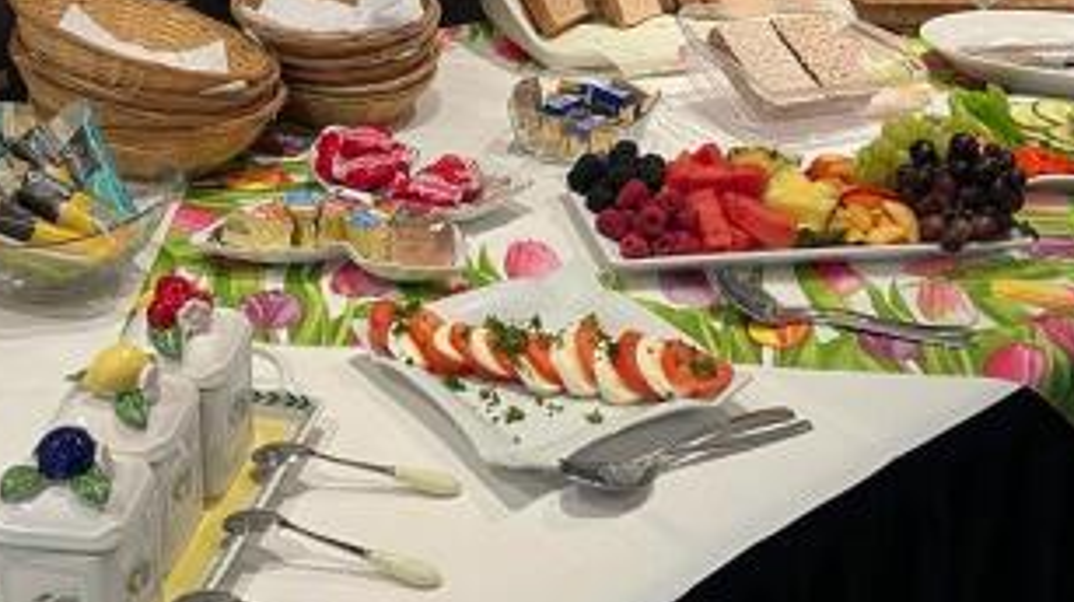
Out of the serving tray seen at 176,582 and the fruit platter seen at 799,201, closest to the camera is the serving tray.
The overall length of the fruit platter seen at 799,201 works out to 0.38 m.
The real-world distance between the food tray seen at 764,253 and the fruit platter seen at 799,201 is approximately 0.06 m.
In real life, the food tray seen at 764,253 is about 0.36 m long.
